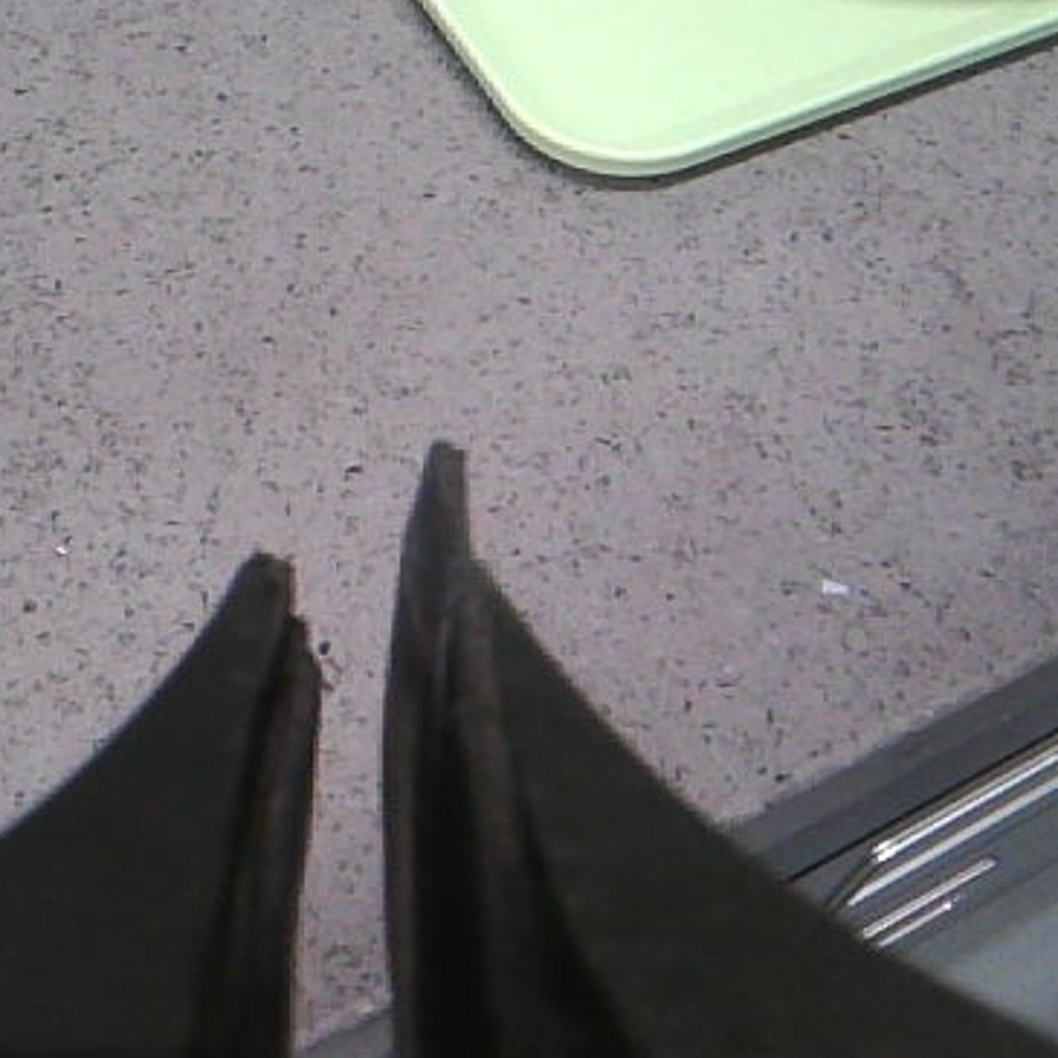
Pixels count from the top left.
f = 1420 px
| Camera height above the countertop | 26.2 cm |
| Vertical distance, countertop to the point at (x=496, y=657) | 16.9 cm |
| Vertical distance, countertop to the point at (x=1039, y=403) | 0.0 cm |
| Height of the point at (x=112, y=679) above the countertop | 0.0 cm |
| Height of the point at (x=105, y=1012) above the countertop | 19.8 cm |
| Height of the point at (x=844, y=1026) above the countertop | 19.5 cm |
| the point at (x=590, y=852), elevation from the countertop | 18.5 cm |
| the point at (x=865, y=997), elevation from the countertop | 19.3 cm |
